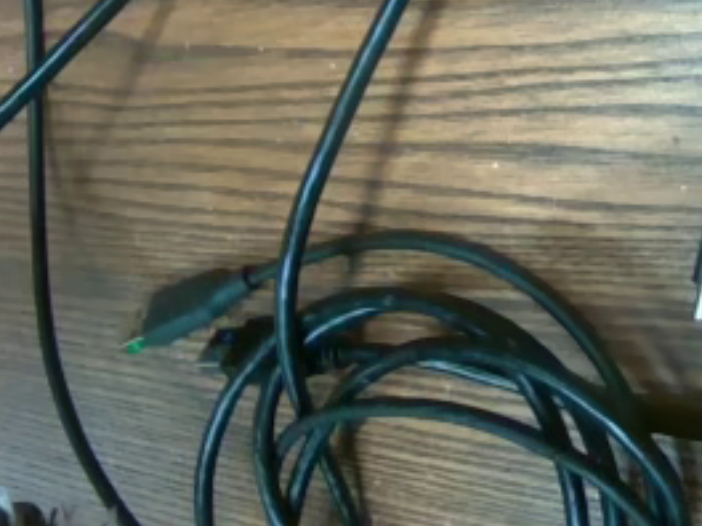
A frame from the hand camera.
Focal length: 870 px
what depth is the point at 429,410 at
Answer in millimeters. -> About 178 mm
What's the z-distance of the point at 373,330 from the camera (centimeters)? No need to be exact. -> About 21 cm
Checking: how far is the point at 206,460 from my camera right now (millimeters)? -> About 222 mm
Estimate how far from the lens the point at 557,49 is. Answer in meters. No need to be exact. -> About 0.17 m
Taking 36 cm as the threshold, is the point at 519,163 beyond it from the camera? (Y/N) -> N
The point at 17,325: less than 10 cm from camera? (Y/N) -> N
